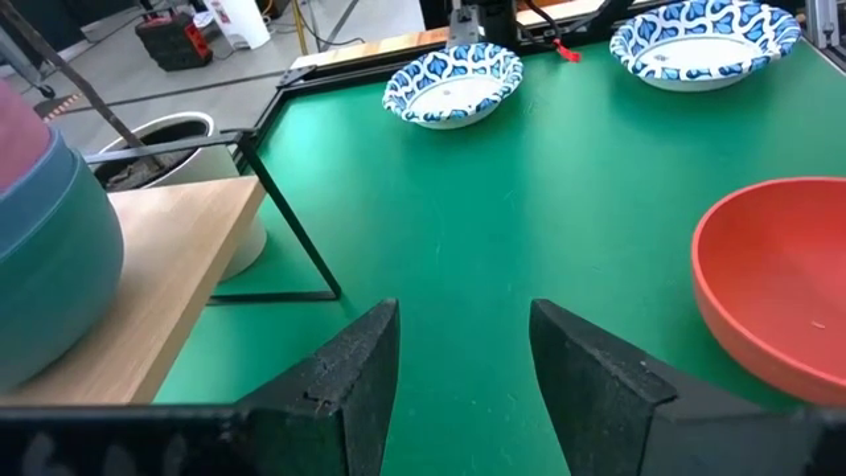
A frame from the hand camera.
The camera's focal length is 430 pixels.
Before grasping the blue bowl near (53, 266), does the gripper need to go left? Yes.
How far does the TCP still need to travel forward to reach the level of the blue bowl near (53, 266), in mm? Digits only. 71
